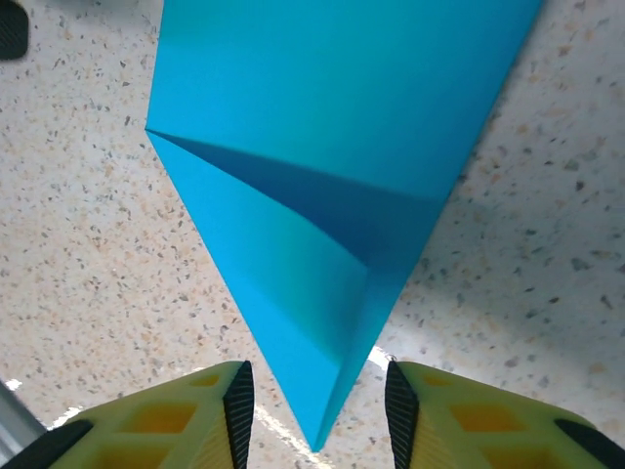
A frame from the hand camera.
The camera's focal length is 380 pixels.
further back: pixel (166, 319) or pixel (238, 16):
Pixel (166, 319)
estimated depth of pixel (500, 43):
10.0 cm
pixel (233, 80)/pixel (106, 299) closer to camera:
Pixel (233, 80)
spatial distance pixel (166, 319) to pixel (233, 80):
10.4 cm
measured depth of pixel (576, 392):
10.8 cm
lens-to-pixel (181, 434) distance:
6.1 cm
